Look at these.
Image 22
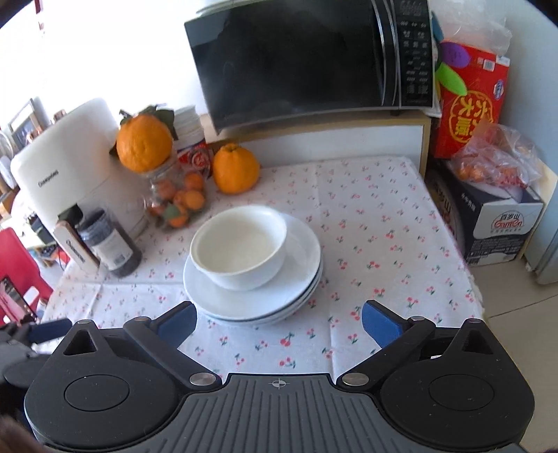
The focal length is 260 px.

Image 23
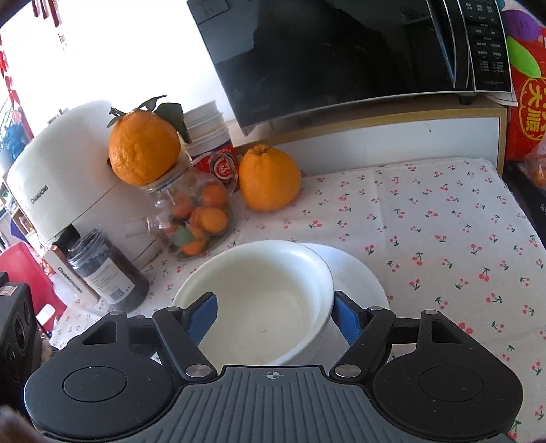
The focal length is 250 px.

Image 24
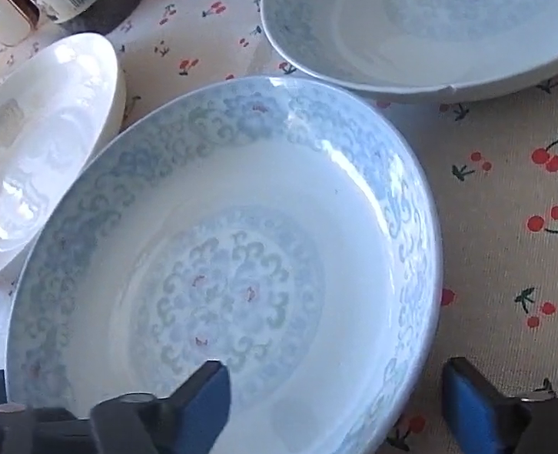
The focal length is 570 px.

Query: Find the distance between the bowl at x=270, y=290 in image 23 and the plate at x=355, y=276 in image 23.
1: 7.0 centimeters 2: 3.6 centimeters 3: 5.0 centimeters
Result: 1
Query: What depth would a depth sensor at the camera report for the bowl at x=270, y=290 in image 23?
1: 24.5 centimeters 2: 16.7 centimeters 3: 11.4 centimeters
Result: 2
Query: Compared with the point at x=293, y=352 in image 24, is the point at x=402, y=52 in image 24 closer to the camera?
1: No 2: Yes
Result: 1
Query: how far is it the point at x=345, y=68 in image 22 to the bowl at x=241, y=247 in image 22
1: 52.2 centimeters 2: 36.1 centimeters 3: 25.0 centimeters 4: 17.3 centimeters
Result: 2
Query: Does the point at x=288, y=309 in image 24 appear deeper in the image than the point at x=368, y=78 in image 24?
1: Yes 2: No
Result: 2
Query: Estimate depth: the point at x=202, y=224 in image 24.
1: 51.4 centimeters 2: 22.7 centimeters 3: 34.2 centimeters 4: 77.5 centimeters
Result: 2
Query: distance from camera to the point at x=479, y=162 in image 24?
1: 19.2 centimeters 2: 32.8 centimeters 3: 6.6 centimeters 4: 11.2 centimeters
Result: 1
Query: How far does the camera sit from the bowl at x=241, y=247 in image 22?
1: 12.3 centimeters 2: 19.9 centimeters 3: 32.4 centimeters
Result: 3
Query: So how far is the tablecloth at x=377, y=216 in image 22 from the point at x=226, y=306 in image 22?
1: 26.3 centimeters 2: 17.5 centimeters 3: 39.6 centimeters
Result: 1
